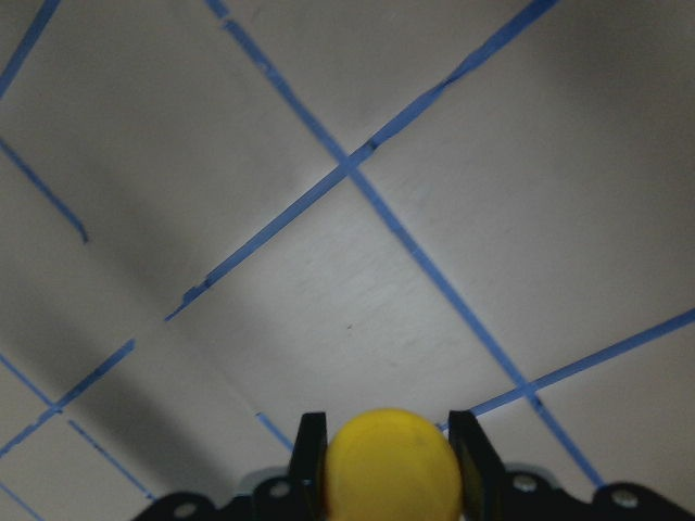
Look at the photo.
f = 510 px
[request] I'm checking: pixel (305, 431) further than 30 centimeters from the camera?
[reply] No
